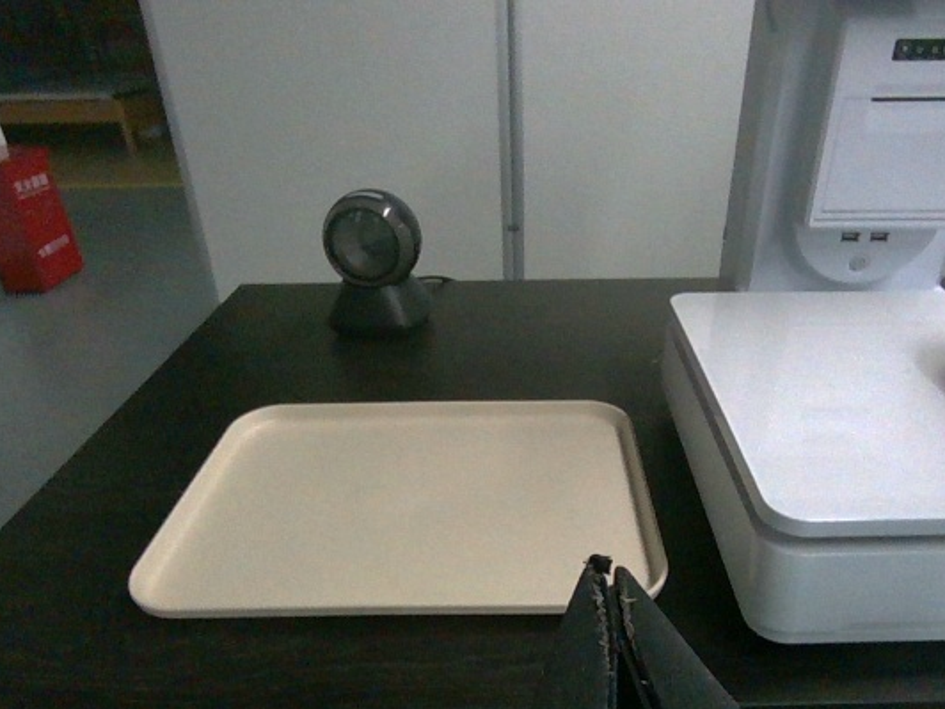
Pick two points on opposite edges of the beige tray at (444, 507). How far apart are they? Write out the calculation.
True size ≈ 29.8 cm
Opposite edges: (173, 511), (651, 505)
Size in the image = sqrt((651 - 173)^2 + (511 - 505)^2) = 478 px
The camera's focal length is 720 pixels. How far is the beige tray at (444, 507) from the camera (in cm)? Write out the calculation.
Distance = focal length * true size / size in the image = 720 * 29.8 / 478 = 44.9 cm
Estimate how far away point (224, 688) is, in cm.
35.1
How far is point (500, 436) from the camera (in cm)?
53.7
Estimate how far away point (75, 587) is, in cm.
40.7
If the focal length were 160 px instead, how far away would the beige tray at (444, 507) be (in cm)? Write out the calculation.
Distance = focal length * true size / size in the image = 160 * 29.8 / 478 = 10.0 cm
